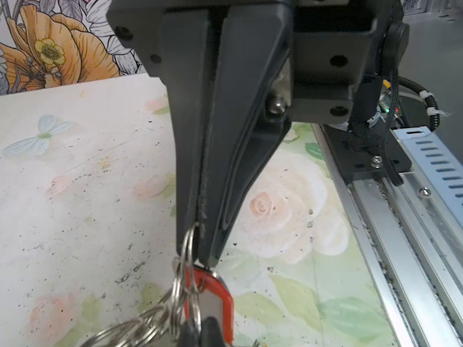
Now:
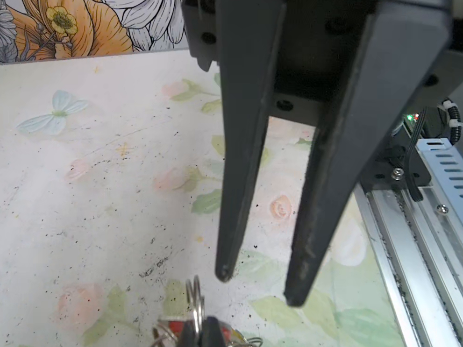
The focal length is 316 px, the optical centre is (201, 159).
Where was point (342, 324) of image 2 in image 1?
[326, 315]
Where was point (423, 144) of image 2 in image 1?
[402, 133]
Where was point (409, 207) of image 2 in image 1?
[392, 194]
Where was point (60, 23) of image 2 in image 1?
[49, 54]
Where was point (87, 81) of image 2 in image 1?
[73, 105]
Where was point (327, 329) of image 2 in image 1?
[310, 322]
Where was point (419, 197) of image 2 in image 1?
[399, 181]
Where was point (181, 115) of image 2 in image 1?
[162, 127]
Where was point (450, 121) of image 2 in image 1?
[427, 110]
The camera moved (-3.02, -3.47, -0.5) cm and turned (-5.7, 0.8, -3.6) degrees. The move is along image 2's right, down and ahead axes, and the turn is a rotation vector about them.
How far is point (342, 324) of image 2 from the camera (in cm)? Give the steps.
Match in image 1: (326, 315)
Lens distortion: small, but non-square pixels can throw off triangulation
Estimated depth ≈ 26.5 cm
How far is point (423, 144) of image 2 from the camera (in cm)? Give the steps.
Match in image 1: (402, 133)
Lens distortion: small
Corrected for the turn = (402, 133) rotated by (5.7, -0.8, 3.6) degrees = (400, 114)
Parallax in y = 114 − 144 = -30 px
Pixels from centre = 114 − 159 = -45 px
Depth = (focal length × move down − pixels from centre × move ahead) ÷ parallax = (316 × (-3.47) − (-45) × (-0.5)) ÷ (-30) = (-1096.52 − 22.5) ÷ (-30) = -1119.02 ÷ (-30) = 37.3 cm
